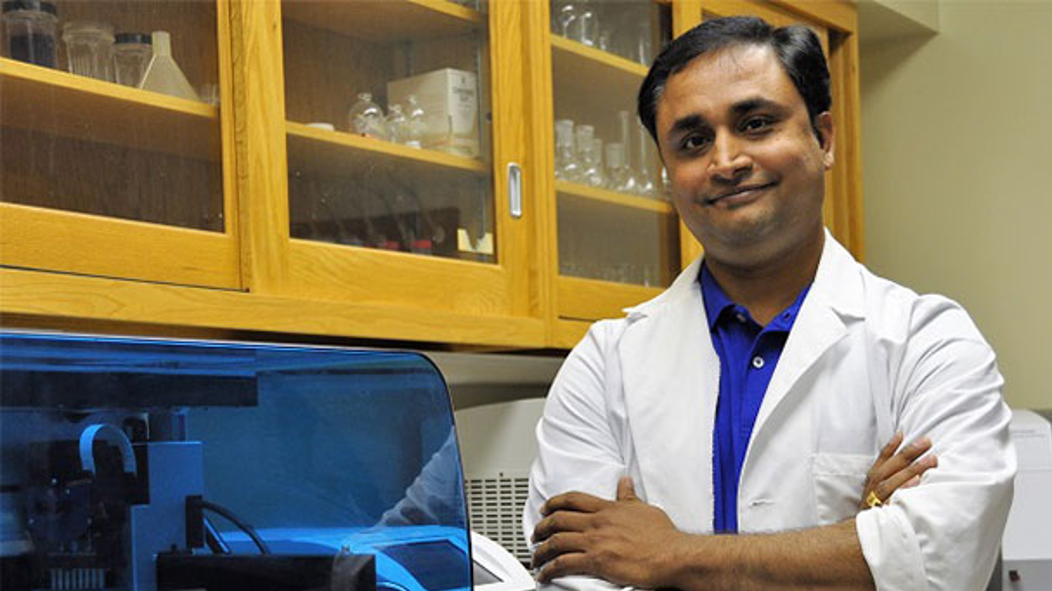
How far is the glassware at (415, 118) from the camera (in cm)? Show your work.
Endpoints: (413, 94), (419, 148)
Actual span ≈ 8.7 cm
Apparent span = √((419 - 413)² + (148 - 94)²) = 54 px
Focal length ≈ 1360 px
Distance from the camera = focal length · actual span / apparent span = 1360 · 8.7 / 54 = 219.1 cm
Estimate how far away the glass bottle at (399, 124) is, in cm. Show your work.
Endpoints: (396, 103), (400, 144)
Actual span ≈ 6.4 cm
Apparent span = √((400 - 396)² + (144 - 103)²) = 41 px
Distance from the camera = focal length · actual span / apparent span = 1360 · 6.4 / 41 = 212.3 cm
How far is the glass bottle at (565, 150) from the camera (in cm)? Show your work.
Endpoints: (564, 119), (567, 180)
Actual span ≈ 11.0 cm
Apparent span = √((567 - 564)² + (180 - 119)²) = 61 px
Distance from the camera = focal length · actual span / apparent span = 1360 · 11.0 / 61 = 245.2 cm
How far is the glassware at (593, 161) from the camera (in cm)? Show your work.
Endpoints: (591, 135), (596, 187)
Actual span ≈ 9.7 cm
Apparent span = √((596 - 591)² + (187 - 135)²) = 52 px
Distance from the camera = focal length · actual span / apparent span = 1360 · 9.7 / 52 = 253.7 cm
